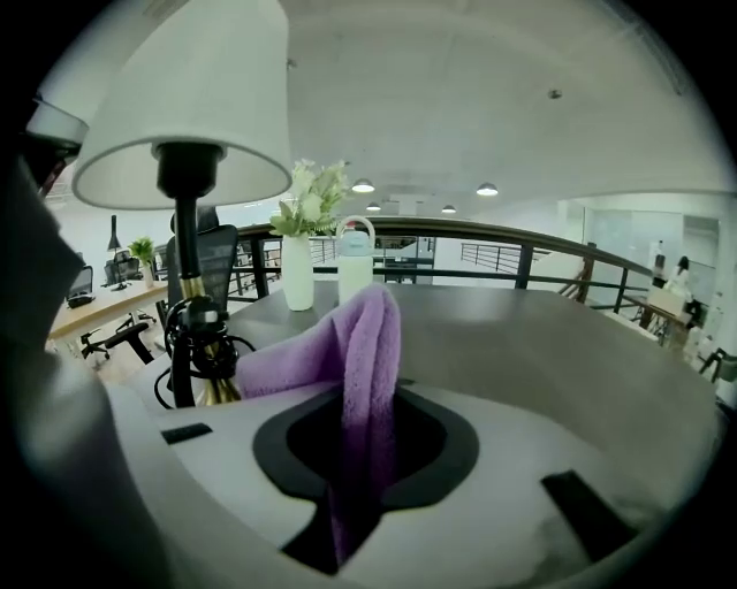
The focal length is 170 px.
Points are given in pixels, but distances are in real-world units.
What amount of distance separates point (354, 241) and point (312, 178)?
161 millimetres

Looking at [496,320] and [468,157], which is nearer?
[496,320]

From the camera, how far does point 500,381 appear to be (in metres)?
0.19

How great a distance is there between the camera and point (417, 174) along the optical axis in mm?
4293

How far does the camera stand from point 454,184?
456.3 cm

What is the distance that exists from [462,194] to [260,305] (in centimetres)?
647.7

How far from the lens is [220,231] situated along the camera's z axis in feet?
1.84

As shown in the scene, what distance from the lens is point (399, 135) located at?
280.9 centimetres

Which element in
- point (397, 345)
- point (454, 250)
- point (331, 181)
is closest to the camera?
point (397, 345)

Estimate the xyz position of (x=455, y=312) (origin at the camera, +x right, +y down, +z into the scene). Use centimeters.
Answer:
(21.6, 5.7, 41.4)

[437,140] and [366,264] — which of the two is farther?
[437,140]

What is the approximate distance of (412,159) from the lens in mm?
3632

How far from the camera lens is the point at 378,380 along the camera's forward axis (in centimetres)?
8.3

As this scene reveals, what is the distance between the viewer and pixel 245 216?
4341mm

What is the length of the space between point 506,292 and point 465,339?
0.46 m

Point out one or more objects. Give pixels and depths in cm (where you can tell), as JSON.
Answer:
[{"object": "black cable", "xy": [204, 346]}, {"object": "purple fleecy cloth", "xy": [359, 346], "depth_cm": 8.6}]

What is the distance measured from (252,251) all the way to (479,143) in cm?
452.2

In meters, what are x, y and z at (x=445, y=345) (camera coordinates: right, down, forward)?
(0.129, 0.097, 0.279)
